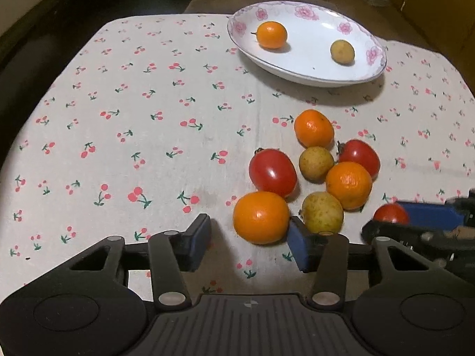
Prompt: To place the white floral plate located at (304, 60) at the cherry-print cloth located at (145, 136), which direction across the image would it travel, left or right?
Response: Left

Prompt: in this photo, which way does the cherry-print cloth located at (145, 136) have to slide to end up at the orange located at (261, 213): right or left?
Response: Right

Prompt: To get the white floral plate located at (304, 60) onto the cherry-print cloth located at (145, 136), is the required image direction down or up?
Response: Down

Prompt: Would the orange located at (261, 213) turn out narrow enough for fingers spreading to 6 centimetres? Write 1 for yes and 0 for no.
Response: 1

Prompt: To get to the orange located at (261, 213), does the cherry-print cloth located at (145, 136) need to travel up or down in the frame?
Response: Down

Prompt: Tell me whether the white floral plate located at (304, 60) has to head closer to the camera or farther from the camera to reach the orange located at (261, 213).
Response: Closer

